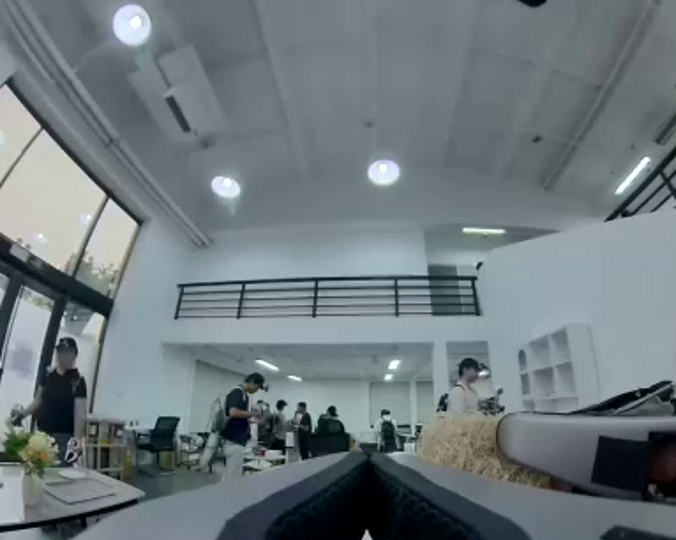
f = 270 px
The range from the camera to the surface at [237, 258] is 5.61 meters.
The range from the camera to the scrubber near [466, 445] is 0.12 meters.
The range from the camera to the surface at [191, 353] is 5.32 meters.
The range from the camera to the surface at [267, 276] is 5.30 meters.
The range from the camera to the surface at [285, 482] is 0.06 meters.
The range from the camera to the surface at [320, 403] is 6.00 meters.
